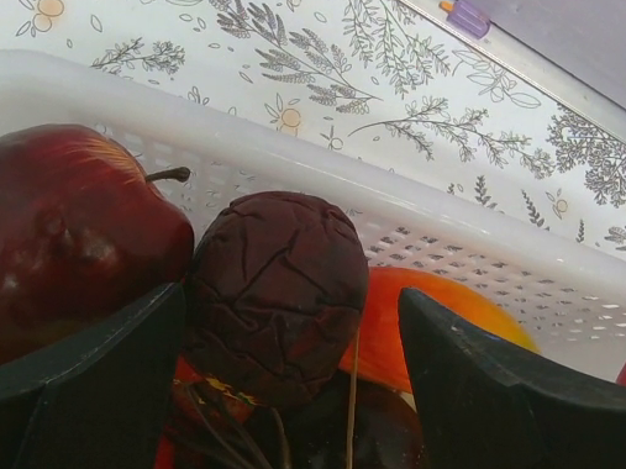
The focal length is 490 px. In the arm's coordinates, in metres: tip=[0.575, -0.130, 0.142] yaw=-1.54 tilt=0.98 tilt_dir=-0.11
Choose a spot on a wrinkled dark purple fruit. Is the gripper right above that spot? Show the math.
Wrinkled dark purple fruit: pixel (277, 279)
Going straight down, the gripper lands at: (289, 298)
Offset right in the picture ≈ -0.006 m
Offset up in the picture ≈ 0.005 m
Picture right, in the arm's axes = (cos(yaw), sin(yaw)) = (cos(-1.54), sin(-1.54)) = (0.031, -1.000)
Picture up, in the arm's axes = (-sin(yaw), cos(yaw)) = (1.000, 0.031)
Move = offset right · picture right + offset up · picture up = -0.006 · (0.031, -1.000) + 0.005 · (1.000, 0.031) = (0.005, 0.006) m
New position = tip + move = (0.575, -0.130) + (0.005, 0.006) = (0.580, -0.124) m
Length of the move = √(0.005² + 0.006²) = 0.008 m
Lined up (within 0.02 m)? 0.008 < 0.02, so yes
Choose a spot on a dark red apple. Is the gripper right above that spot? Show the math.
Dark red apple: pixel (47, 230)
Going straight down, the gripper lands at: (289, 298)
Offset right in the picture ≈ -0.067 m
Offset up in the picture ≈ 0.017 m
Picture right, in the arm's axes = (cos(yaw), sin(yaw)) = (cos(-1.54), sin(-1.54)) = (0.031, -1.000)
Picture up, in the arm's axes = (-sin(yaw), cos(yaw)) = (1.000, 0.031)
Move = offset right · picture right + offset up · picture up = -0.067 · (0.031, -1.000) + 0.017 · (1.000, 0.031) = (0.015, 0.068) m
New position = tip + move = (0.575, -0.130) + (0.015, 0.068) = (0.590, -0.062) m
Length of the move = √(0.015² + 0.068²) = 0.070 m
Lined up (within 0.02 m)? 0.070 ≥ 0.02, so no
